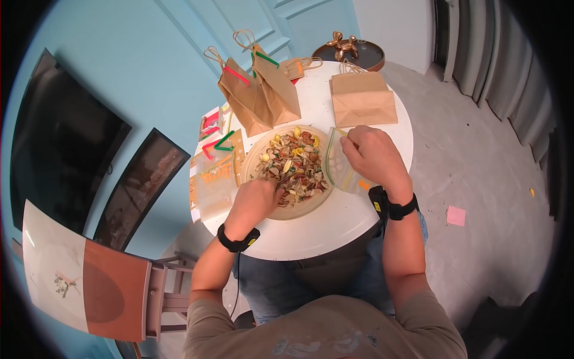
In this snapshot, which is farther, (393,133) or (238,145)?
(238,145)

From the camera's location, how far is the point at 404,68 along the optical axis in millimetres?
1260

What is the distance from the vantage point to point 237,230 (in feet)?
1.20

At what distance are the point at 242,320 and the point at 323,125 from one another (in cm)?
79.9

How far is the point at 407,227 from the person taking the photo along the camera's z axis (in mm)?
266

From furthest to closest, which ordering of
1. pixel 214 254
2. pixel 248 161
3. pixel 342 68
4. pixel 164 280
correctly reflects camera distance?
pixel 164 280, pixel 342 68, pixel 248 161, pixel 214 254

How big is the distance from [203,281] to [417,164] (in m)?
1.22

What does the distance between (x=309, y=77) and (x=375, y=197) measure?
0.63 m

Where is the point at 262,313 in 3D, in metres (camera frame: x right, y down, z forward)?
(-0.058, 0.446, 0.464)

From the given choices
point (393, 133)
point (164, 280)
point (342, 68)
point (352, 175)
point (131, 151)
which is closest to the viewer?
point (352, 175)

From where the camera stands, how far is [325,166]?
39.6 cm

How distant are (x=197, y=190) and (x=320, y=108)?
22.27 inches

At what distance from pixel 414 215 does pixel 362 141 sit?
17.0 cm

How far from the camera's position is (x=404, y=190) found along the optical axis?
259 millimetres

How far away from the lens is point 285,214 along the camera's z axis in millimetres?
467

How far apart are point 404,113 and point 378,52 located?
2.601 feet

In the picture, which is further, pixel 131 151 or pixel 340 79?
pixel 131 151

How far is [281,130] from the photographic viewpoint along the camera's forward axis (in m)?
0.59

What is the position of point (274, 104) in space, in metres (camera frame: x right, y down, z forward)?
(-0.019, -0.239, 0.592)

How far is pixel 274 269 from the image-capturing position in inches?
20.43

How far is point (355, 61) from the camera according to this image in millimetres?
980

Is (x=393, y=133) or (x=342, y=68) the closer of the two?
(x=393, y=133)

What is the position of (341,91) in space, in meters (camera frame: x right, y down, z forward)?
(0.217, -0.297, 0.580)
